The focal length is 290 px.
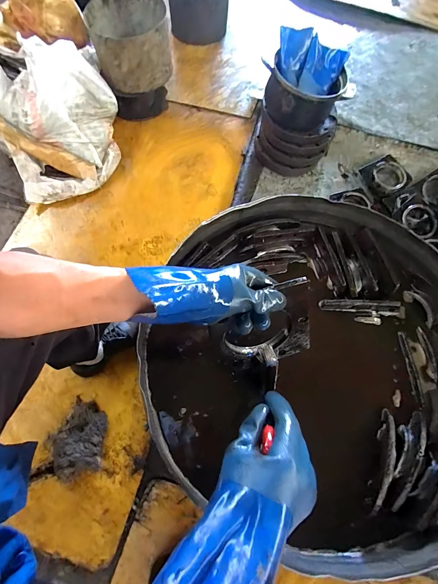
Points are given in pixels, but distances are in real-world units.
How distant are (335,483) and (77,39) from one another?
157.5cm

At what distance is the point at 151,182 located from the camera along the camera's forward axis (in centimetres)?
113.6

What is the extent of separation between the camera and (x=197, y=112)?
1.272 metres

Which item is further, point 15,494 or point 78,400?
point 78,400

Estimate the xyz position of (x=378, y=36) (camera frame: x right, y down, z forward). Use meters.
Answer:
(0.750, -1.199, 1.455)

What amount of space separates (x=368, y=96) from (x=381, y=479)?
145.6cm

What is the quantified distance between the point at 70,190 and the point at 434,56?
67.98 inches

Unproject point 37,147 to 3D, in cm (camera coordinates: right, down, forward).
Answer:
(-63.6, -50.3, 102.0)

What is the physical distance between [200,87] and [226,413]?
55.10 inches

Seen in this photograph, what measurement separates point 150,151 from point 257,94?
0.516m

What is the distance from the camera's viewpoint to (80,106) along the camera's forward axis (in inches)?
41.23

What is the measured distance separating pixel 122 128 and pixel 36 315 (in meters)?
1.144

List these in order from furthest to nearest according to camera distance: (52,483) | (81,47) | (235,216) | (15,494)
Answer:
(81,47)
(52,483)
(235,216)
(15,494)

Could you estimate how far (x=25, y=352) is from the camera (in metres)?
0.378

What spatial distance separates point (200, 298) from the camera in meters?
0.337

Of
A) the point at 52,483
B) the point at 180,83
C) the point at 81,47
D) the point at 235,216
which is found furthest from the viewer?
the point at 180,83

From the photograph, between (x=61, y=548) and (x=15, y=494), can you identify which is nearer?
(x=15, y=494)

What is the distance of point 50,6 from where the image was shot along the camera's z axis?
3.344 ft

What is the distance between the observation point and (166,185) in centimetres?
113.5

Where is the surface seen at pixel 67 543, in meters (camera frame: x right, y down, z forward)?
(-0.365, 0.607, 0.664)

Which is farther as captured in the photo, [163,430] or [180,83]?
[180,83]

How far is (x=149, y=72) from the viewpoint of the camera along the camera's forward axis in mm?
1094

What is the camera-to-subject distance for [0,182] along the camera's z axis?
3.544 feet
